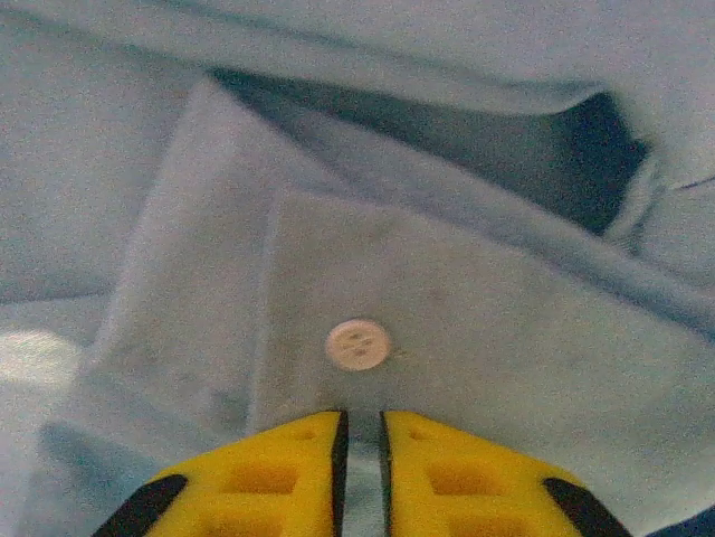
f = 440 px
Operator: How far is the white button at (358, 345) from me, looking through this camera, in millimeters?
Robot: 75
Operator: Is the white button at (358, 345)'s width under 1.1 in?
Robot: yep
